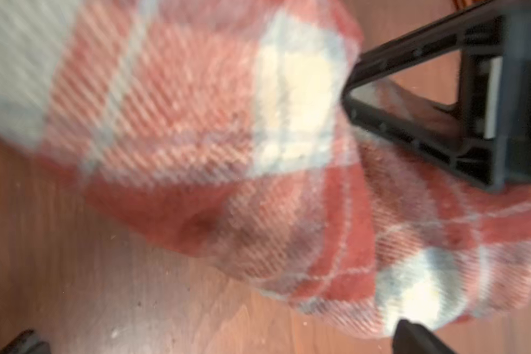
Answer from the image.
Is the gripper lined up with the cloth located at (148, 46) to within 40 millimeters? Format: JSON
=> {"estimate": false}
